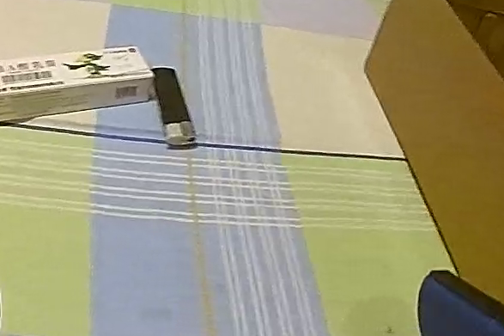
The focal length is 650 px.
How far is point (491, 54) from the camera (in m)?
0.62
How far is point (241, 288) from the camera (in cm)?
39.5
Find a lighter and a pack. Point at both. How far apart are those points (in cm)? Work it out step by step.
Lighter: at (173, 108), depth ≈ 49.9 cm
Pack: at (68, 88), depth ≈ 46.1 cm
Difference across the image ≈ 7.6 cm
Depth difference = 49.9 − 46.1 = 3.8 cm
Straight-line distance = √(difference across the image² + depth difference²) = √(7.6² + 3.8²) = 8.5 cm
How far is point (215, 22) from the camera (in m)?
0.61
